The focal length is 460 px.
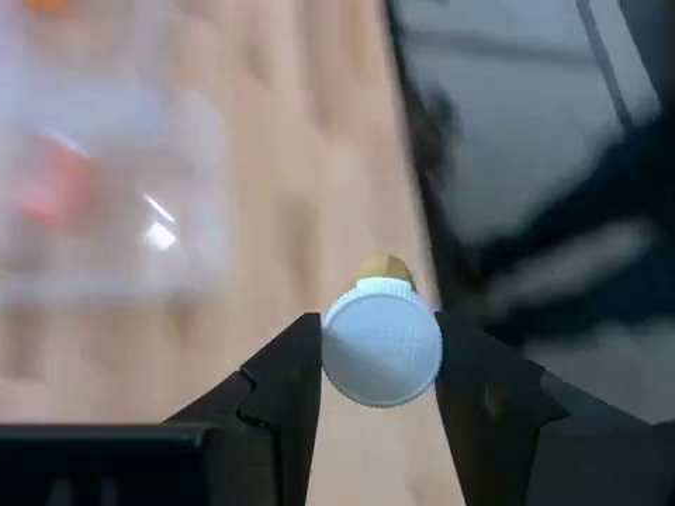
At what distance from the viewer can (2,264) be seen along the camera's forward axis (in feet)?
1.10

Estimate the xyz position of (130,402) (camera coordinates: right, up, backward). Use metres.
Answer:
(-0.155, -0.112, -0.338)

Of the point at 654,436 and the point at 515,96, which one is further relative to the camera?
the point at 515,96

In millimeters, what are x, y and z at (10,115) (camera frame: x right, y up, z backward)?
(-264, 111, -367)

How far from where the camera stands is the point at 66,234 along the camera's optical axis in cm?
35.5

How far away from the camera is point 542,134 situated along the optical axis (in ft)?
5.43

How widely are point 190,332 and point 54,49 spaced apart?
0.895 ft

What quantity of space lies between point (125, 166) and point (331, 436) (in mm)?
283

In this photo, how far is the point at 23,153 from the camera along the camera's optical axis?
0.36 meters

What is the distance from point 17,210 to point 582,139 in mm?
1843

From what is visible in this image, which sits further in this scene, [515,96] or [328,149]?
[515,96]

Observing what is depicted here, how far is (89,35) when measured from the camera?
0.41m

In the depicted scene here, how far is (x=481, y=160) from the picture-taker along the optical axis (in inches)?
60.28

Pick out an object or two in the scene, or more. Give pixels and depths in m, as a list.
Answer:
- small medicine bottle [378, 345]: 0.092 m
- white cap [331, 350]: 0.093 m

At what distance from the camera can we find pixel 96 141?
0.38 metres

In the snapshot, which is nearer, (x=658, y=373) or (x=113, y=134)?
(x=113, y=134)

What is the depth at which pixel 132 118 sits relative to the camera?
39.6cm

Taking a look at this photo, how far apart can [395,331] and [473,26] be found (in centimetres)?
195.1
